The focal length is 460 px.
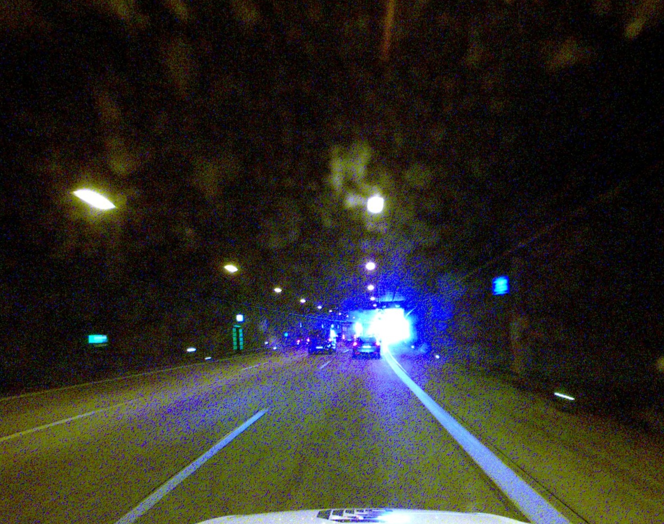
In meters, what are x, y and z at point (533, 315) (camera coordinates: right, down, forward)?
(6.09, 1.59, 13.68)

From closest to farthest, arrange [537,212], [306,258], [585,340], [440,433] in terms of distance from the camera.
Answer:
1. [440,433]
2. [585,340]
3. [537,212]
4. [306,258]

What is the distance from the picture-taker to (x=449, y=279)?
25.9 meters

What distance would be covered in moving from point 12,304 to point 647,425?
17.1 metres

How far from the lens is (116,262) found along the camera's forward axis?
19.8 meters

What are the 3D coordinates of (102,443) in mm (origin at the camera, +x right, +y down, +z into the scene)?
(-3385, 2634, 6642)

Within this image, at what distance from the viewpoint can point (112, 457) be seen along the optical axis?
5.77 meters

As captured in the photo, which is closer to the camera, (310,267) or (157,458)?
(157,458)

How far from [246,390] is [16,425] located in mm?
5642

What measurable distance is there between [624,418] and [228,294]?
99.5ft

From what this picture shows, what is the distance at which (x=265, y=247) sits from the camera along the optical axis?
18554 mm

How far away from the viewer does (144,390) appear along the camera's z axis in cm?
1354

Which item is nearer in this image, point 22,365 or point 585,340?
point 585,340

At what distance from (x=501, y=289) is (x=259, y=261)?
10.9 metres

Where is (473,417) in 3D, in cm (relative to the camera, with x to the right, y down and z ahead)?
(254, 273, 790)

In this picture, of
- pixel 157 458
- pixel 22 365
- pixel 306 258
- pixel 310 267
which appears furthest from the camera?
pixel 310 267

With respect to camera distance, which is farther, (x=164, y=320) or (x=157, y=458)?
(x=164, y=320)

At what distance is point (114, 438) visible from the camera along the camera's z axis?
22.7ft

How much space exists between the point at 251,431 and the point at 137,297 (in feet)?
58.9

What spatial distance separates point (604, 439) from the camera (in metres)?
6.00

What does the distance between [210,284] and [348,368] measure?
40.8ft

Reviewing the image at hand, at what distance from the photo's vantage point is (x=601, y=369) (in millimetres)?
9730

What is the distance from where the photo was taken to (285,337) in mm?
57655
